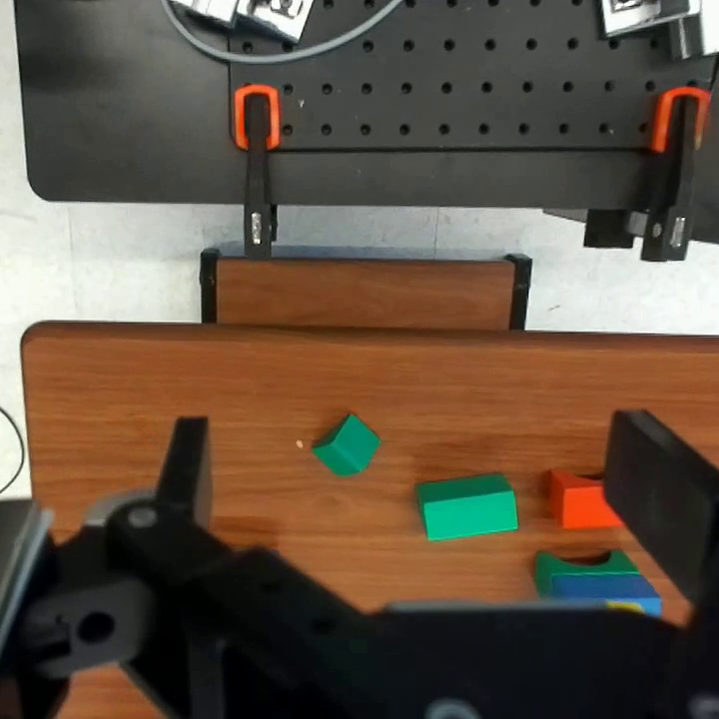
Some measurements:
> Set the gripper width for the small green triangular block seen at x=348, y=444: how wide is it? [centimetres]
My estimate is 4 centimetres.
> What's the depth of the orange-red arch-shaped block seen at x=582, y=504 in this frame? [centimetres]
I'd say 49 centimetres.
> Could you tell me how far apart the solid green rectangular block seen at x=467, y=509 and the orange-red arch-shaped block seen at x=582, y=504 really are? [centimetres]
It comes to 8 centimetres.
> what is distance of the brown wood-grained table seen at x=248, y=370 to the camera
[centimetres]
Depth: 49 centimetres.
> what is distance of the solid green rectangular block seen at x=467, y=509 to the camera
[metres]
It's about 0.50 metres away.
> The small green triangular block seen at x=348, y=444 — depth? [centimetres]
Close to 49 centimetres.
